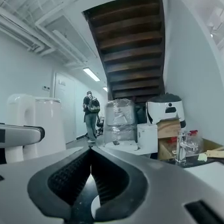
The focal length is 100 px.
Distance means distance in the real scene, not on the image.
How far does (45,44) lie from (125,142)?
2.42 m

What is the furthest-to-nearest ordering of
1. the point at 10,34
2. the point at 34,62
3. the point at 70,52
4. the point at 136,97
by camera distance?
the point at 136,97
the point at 70,52
the point at 34,62
the point at 10,34

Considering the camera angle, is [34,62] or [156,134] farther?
[34,62]

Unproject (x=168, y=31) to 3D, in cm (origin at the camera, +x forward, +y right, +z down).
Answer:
(142.2, 111.9, -143.2)

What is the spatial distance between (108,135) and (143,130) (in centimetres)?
66.7

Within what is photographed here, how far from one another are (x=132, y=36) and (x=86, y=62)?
1659 millimetres

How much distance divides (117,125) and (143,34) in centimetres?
168.4

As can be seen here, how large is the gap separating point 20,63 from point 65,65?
1.40 metres

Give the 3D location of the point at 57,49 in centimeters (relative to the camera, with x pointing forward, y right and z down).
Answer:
(192.2, -130.0, -155.2)

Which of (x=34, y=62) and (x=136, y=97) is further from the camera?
(x=136, y=97)

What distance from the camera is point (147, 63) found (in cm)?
195.9

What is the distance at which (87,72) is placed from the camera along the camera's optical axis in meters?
3.09

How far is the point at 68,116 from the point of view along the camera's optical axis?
9.238 feet

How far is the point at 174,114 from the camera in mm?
1382

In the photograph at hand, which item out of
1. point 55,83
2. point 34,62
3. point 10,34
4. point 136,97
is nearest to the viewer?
point 10,34

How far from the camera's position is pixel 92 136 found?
9.334 ft

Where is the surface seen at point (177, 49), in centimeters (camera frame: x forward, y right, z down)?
(137.2, 113.6, -97.9)

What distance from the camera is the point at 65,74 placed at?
104.81 inches

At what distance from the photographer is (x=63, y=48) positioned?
191.2cm

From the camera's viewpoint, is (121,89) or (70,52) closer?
(70,52)

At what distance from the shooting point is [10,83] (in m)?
1.13

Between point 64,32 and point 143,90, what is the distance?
7.793 ft

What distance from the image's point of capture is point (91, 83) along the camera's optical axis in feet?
14.37
